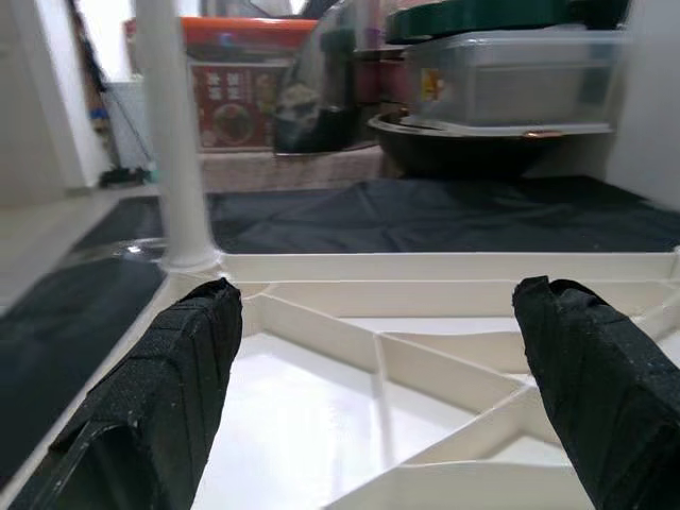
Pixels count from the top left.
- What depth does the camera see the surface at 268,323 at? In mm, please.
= 334
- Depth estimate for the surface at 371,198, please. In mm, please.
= 670
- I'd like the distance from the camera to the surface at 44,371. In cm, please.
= 30.4
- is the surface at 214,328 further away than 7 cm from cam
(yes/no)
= yes
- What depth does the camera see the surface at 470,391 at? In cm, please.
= 25.4
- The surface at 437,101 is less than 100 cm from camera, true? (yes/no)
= yes
